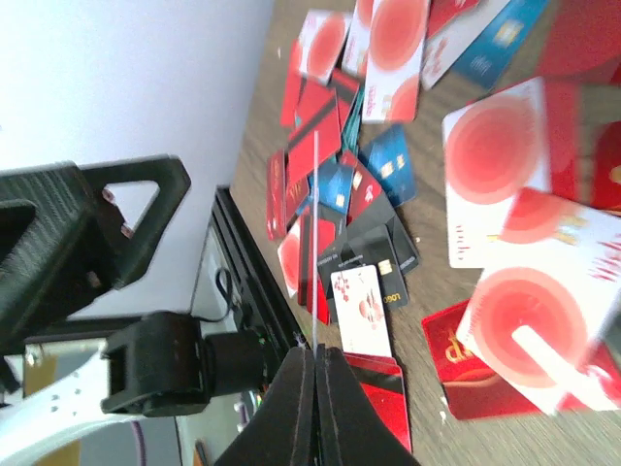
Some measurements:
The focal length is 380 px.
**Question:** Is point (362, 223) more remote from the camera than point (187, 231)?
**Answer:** no

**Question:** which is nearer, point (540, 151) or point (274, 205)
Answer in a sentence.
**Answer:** That's point (540, 151).

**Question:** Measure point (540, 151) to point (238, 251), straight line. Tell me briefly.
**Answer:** Roughly 0.406 m.

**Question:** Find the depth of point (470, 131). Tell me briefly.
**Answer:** Maybe 0.199 m.

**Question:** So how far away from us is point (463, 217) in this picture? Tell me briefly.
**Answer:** 0.201 m, roughly.

